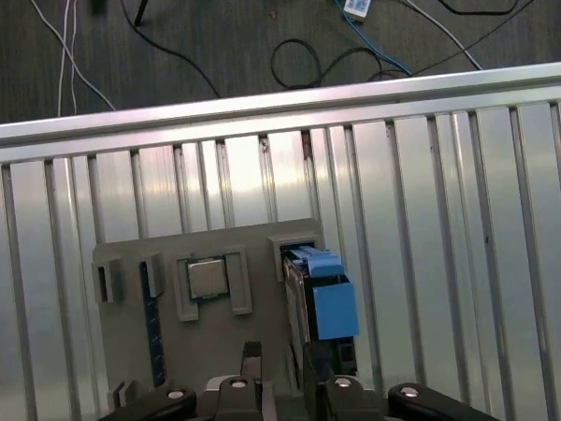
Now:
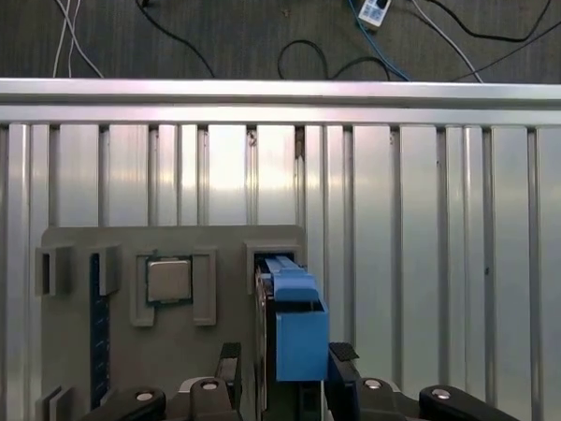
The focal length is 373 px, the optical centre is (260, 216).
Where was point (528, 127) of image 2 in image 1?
[509, 106]
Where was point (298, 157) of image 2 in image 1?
[307, 158]
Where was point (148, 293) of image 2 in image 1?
[190, 291]
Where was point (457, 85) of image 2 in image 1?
[441, 77]
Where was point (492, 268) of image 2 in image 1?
[491, 237]
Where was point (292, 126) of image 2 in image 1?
[298, 131]
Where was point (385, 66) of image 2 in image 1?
[375, 55]
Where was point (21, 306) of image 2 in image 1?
[81, 315]
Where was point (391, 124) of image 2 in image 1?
[385, 119]
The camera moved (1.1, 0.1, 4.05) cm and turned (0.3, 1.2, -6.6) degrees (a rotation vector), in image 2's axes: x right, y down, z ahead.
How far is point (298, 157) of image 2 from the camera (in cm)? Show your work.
Same point in image 1: (307, 158)
Lens distortion: small
Without the rotation = (307, 158) rotated by (-0.3, -1.2, 6.6) degrees = (305, 165)
Parallax in y = 165 - 157 = 8 px, too small to triangulate
Depth by eye ~ 31.2 cm
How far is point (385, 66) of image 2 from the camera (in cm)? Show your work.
Same point in image 1: (375, 55)
Lens distortion: small
Without the rotation = (375, 55) rotated by (-0.3, -1.2, 6.6) degrees = (384, 72)
Parallax in y = 72 - 66 = 6 px, too small to triangulate
Depth by eye ~ 117.5 cm
